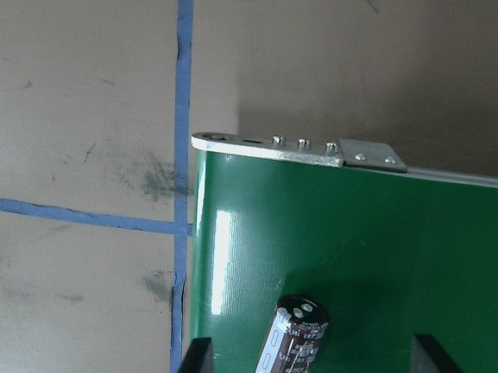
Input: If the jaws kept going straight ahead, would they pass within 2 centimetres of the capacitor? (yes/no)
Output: Yes
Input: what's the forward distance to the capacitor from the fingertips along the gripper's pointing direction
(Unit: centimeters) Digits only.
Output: 5.6
